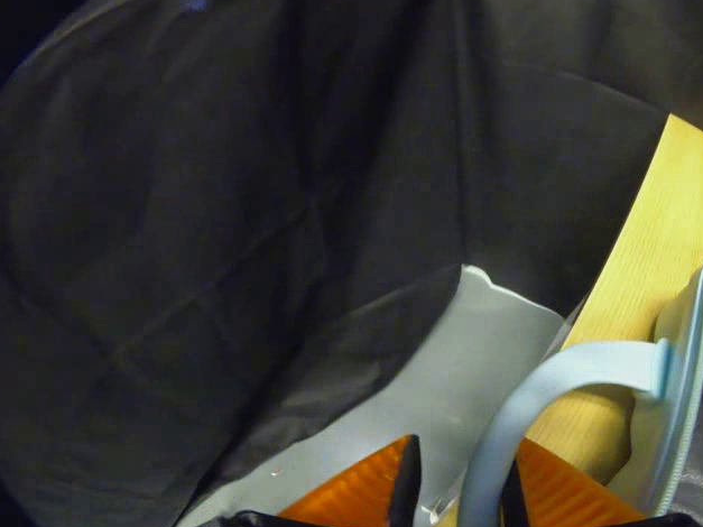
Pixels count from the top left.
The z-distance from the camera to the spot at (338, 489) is 8.7 centimetres.
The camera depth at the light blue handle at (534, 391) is 11.2 centimetres.
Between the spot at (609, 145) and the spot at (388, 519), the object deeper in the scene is the spot at (609, 145).
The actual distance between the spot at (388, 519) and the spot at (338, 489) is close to 2.2 centimetres.
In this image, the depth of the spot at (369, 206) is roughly 60.8 centimetres.
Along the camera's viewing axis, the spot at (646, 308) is 17.2 centimetres out.
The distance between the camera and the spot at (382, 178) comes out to 58.1 centimetres.
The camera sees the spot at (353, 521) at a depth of 7.0 centimetres.
